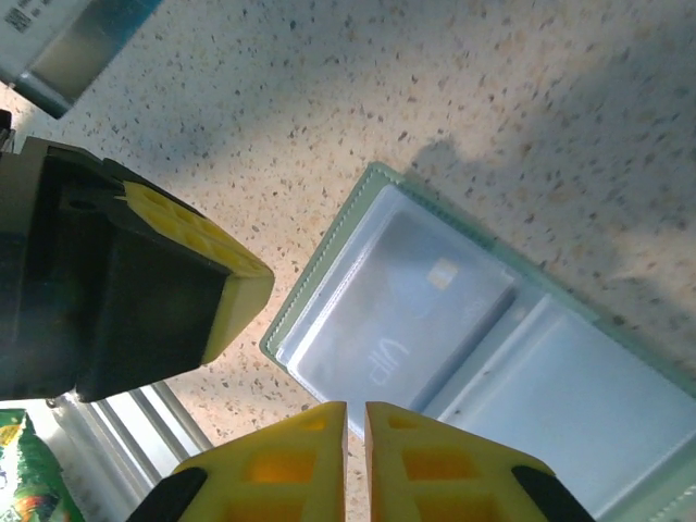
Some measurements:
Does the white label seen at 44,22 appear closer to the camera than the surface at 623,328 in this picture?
Yes.

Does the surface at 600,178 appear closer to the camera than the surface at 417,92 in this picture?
Yes.

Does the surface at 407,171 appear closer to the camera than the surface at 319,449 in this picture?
No.

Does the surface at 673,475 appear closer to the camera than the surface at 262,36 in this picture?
Yes.

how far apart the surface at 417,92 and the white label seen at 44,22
12.2 centimetres.

